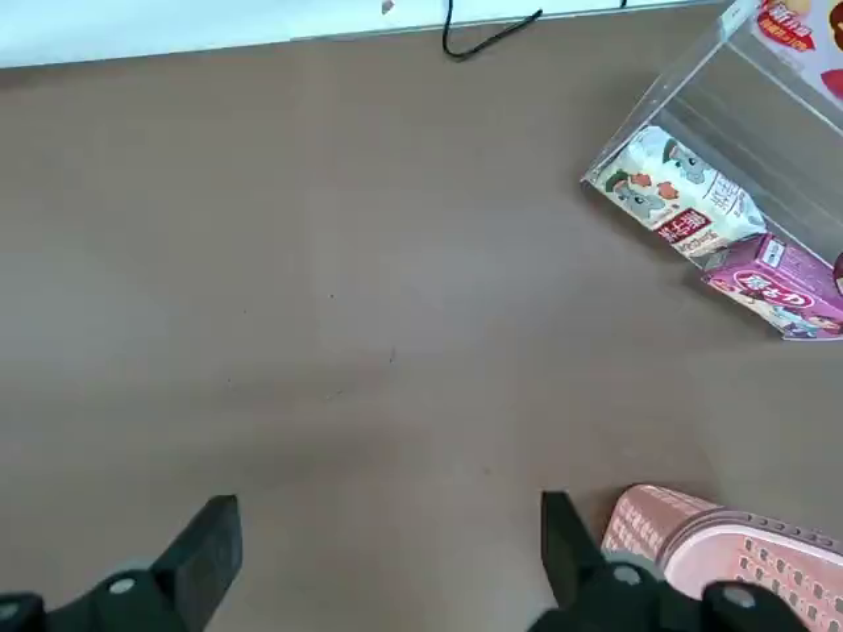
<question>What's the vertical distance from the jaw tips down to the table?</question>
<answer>45.1 cm.</answer>
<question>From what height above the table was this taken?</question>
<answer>60.6 cm.</answer>
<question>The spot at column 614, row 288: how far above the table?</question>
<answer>0.0 cm.</answer>
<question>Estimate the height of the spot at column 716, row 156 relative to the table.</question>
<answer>10.8 cm.</answer>
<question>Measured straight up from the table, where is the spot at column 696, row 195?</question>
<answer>11.6 cm.</answer>
